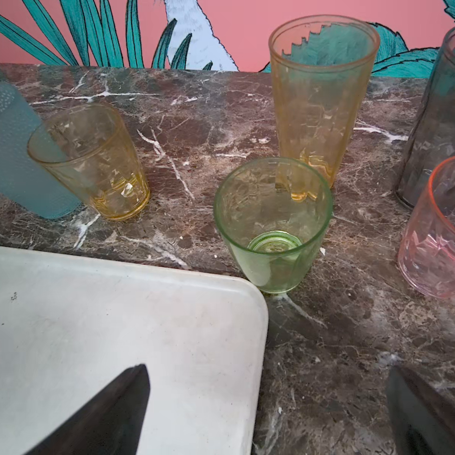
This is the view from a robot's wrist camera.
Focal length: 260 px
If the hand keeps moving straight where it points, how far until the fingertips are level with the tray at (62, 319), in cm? About 11.9 cm, forward only.
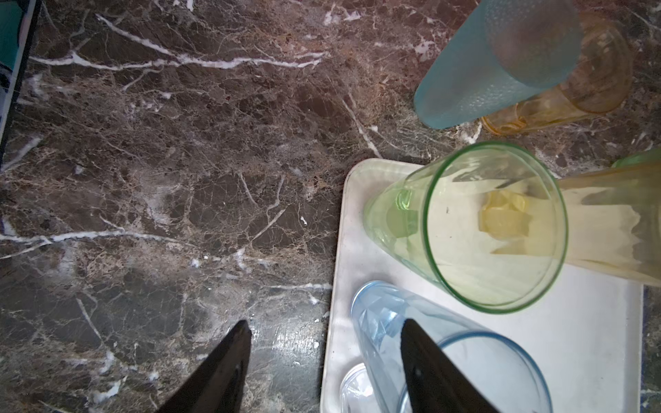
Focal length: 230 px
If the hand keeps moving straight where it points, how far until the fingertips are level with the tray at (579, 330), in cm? About 12.0 cm, forward only.
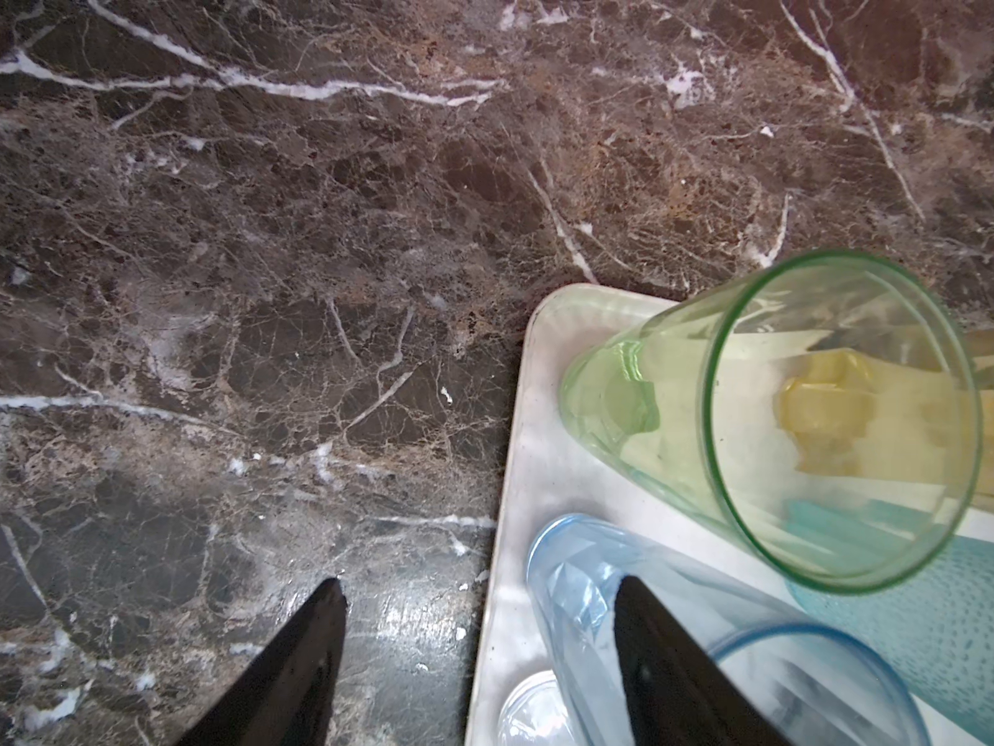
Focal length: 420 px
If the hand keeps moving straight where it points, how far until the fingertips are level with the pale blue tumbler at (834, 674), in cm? About 0.7 cm, forward only.
